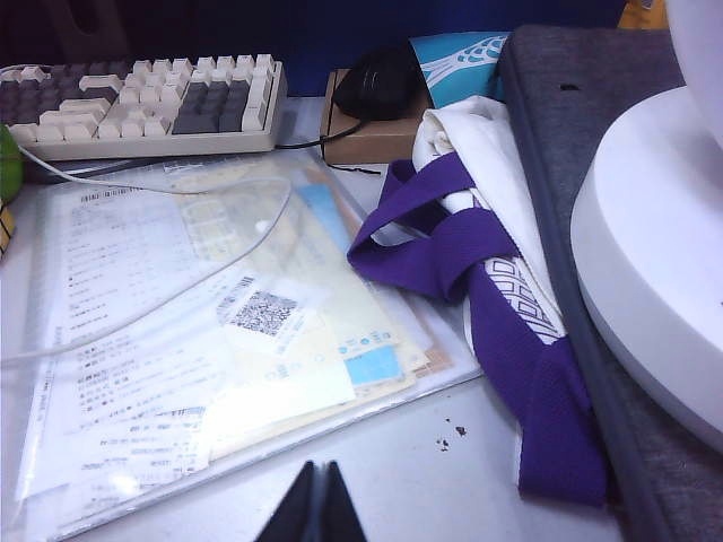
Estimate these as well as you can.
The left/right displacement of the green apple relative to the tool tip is 28 centimetres left.
